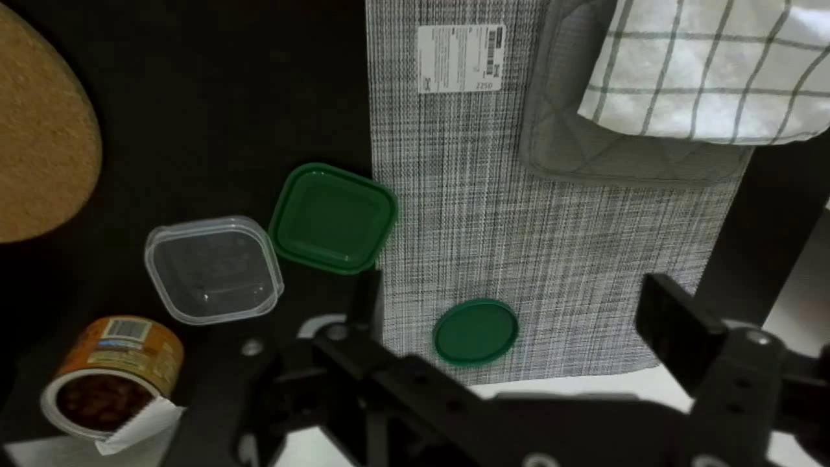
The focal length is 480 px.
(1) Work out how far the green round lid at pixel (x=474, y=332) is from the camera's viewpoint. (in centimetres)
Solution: 47.6 centimetres
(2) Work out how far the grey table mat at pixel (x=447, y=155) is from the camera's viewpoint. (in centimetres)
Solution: 36.9 centimetres
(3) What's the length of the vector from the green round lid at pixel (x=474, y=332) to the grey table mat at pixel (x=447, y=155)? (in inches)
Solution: 7.7 inches
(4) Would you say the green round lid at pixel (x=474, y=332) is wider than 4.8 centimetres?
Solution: Yes
